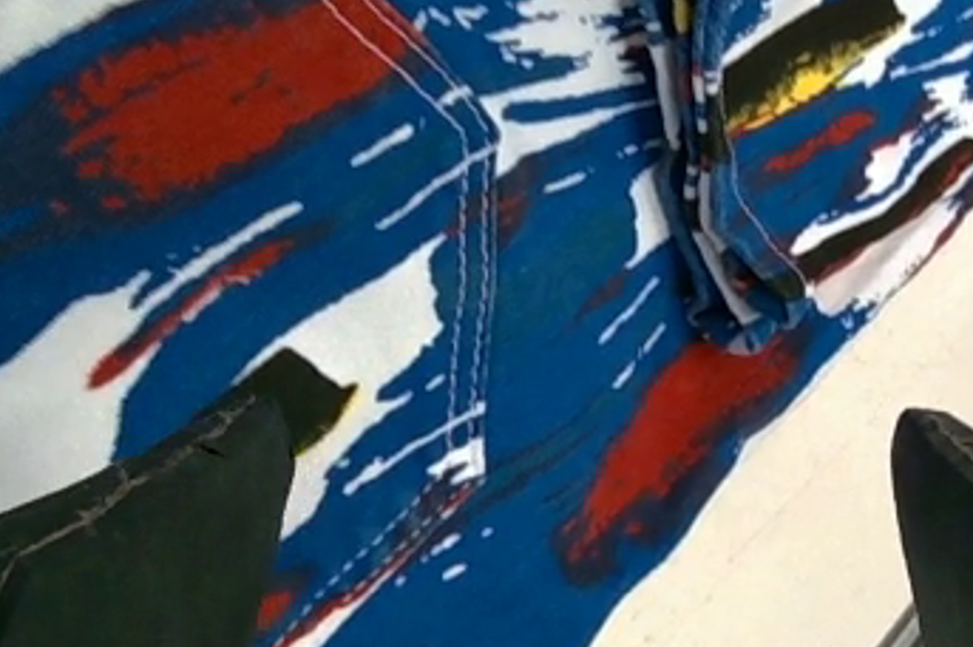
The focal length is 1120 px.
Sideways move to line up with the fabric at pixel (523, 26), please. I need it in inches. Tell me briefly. Roughly 0.7 inches left.
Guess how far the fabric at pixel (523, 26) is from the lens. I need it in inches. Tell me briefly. 9.4 inches or so.
